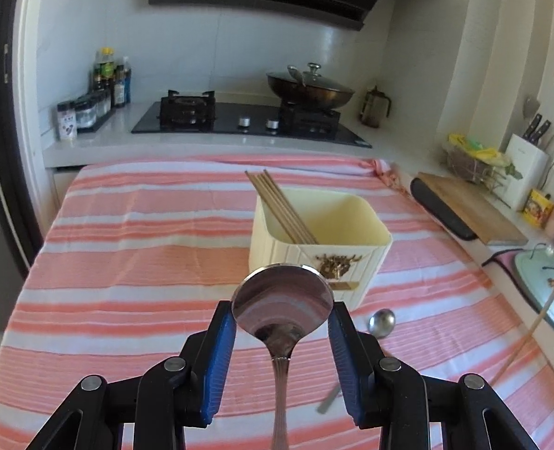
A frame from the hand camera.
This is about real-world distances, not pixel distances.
The estimated distance from pixel (460, 243) to pixel (487, 64) is 81 centimeters.
The distance between the lens and pixel (280, 197) is 39 centimeters.
When pixel (410, 412) and pixel (323, 410) are compared by camera distance, the farther is pixel (323, 410).
The camera sees pixel (460, 243) at a depth of 59 centimeters.
